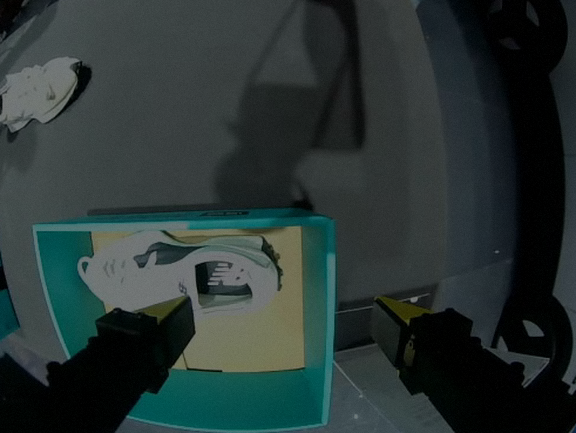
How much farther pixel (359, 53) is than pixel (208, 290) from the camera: 0.05 m.
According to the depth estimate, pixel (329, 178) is 0.37 m from the camera.
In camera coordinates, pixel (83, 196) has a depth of 0.32 m.
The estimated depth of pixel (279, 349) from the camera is 0.38 m.
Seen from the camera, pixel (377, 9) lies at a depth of 0.35 m.
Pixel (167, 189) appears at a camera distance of 0.34 m.
